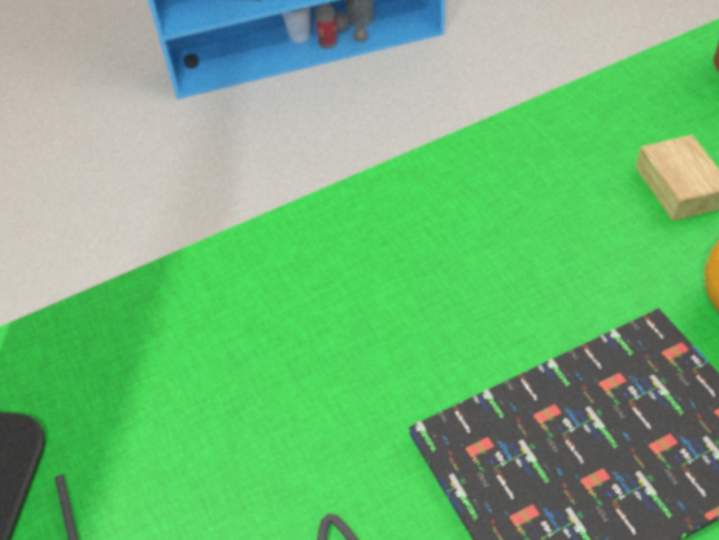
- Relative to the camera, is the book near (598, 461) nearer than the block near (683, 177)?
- yes
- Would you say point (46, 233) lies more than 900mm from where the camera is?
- yes
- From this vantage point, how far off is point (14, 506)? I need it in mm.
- 550mm
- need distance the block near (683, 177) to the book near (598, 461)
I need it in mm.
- 257mm
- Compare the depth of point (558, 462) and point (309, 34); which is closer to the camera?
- point (558, 462)
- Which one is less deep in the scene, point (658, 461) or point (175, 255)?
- point (658, 461)
